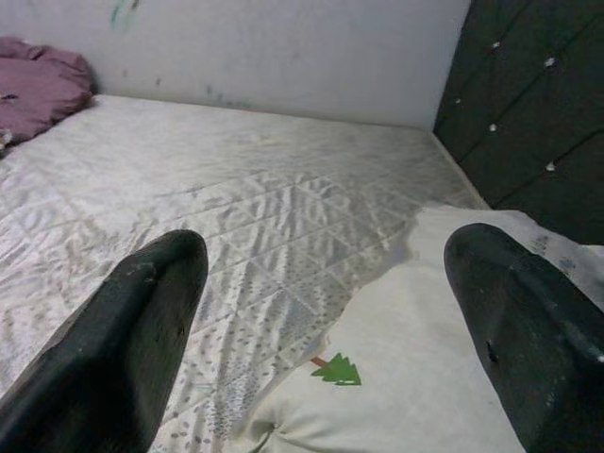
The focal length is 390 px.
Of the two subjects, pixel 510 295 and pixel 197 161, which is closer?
pixel 510 295

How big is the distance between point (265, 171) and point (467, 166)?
1.905 ft

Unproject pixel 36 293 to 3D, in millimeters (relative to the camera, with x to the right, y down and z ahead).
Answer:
(-418, 105, 598)

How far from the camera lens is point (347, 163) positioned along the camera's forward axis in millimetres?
1119

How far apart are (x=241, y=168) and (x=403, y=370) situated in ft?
2.493

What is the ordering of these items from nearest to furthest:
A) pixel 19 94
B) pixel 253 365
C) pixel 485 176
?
1. pixel 253 365
2. pixel 485 176
3. pixel 19 94

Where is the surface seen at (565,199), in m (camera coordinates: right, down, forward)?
(0.485, -0.048, 0.714)

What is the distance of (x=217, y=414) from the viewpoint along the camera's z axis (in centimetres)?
47.0

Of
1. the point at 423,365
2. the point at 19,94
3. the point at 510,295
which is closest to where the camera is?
the point at 510,295

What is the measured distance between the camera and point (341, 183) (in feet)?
3.321

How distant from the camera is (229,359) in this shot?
0.538 metres

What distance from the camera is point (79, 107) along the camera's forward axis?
1238mm

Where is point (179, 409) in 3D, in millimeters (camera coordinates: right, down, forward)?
(-154, 225, 471)

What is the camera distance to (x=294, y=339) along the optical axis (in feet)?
1.900

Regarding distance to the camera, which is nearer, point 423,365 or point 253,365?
point 423,365

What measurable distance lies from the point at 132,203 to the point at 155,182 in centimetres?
10.1

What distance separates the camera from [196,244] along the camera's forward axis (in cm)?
9.7

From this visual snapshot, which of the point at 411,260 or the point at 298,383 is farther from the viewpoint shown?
the point at 411,260

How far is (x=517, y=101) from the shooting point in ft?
2.946

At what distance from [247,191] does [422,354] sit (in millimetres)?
634

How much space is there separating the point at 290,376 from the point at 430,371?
0.458 ft

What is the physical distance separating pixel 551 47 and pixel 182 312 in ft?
3.196

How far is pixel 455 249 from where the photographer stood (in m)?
0.099
